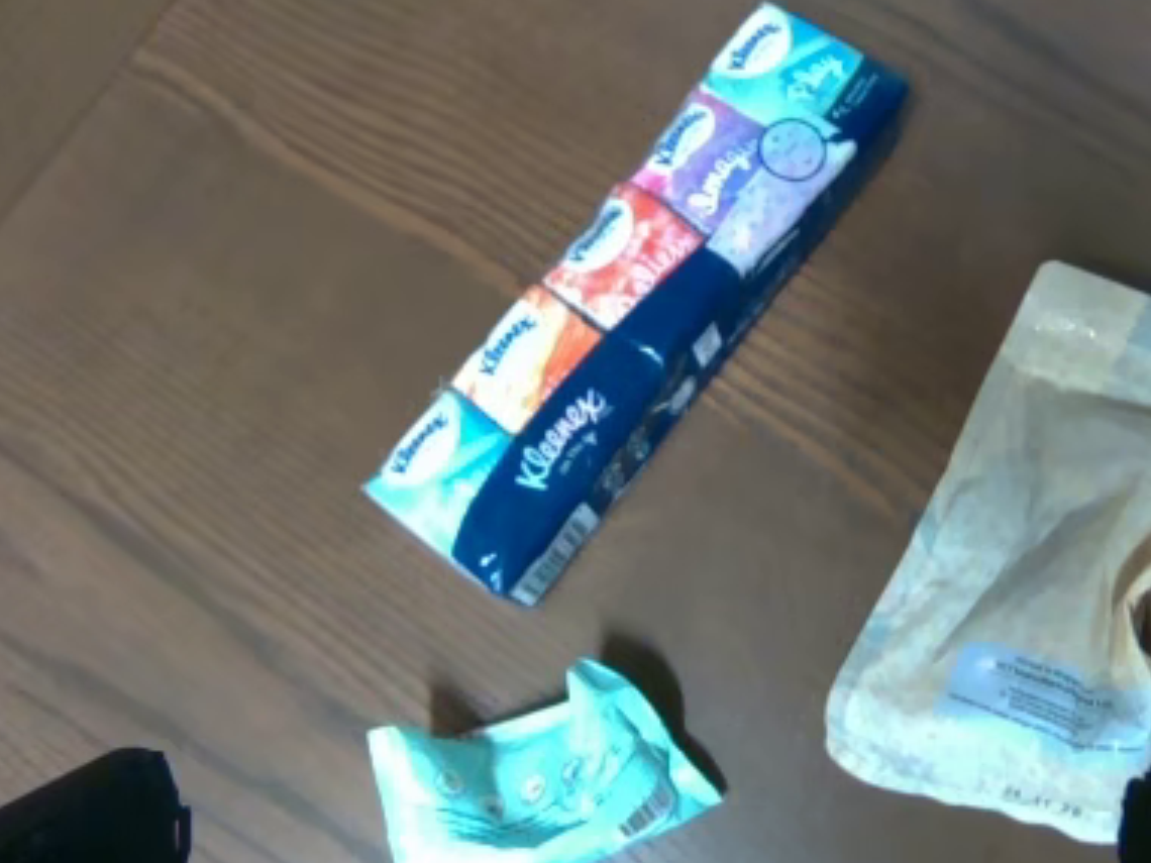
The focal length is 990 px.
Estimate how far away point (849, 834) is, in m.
0.388
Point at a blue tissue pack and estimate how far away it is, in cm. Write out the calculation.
Position in the image: (498, 492)
Opposite edges: (444, 553), (844, 44)
Size in the image = √((844 - 444)² + (553 - 44)²) = 647 px
Real size ≈ 26.4 cm
Distance from the camera = focal length × real size / size in the image = 990 × 26.4 / 647 = 40.4 cm
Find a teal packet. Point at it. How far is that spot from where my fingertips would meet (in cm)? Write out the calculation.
Where the fingertips would meet: pixel (638, 810), depth ≈ 9.5 cm
Teal packet: pixel (516, 797), depth ≈ 37.9 cm
Forward = object depth - fingertip depth = 37.9 - 9.5 = 28.4 cm
Right of the fingertips ≈ -5.0 cm
Down from the fingertips ≈ 9.6 cm
Straight-line distance = √(forward² + right² + down²) = √(28.4² + (-5.0)² + 9.6²) = 30.4 cm
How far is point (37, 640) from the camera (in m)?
0.443
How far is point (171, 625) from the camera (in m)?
0.437
